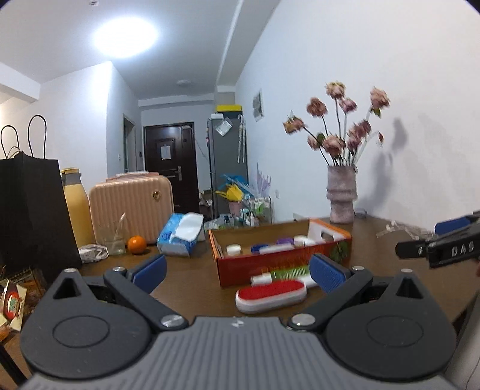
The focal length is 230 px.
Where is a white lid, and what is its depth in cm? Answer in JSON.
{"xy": [265, 278], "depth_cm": 43.2}
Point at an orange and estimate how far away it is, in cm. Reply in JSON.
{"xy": [137, 244], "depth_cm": 65.0}
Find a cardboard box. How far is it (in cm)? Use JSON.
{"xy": [235, 271], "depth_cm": 44.4}
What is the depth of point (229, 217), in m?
3.22
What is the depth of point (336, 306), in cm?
6.5
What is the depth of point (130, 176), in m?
0.75
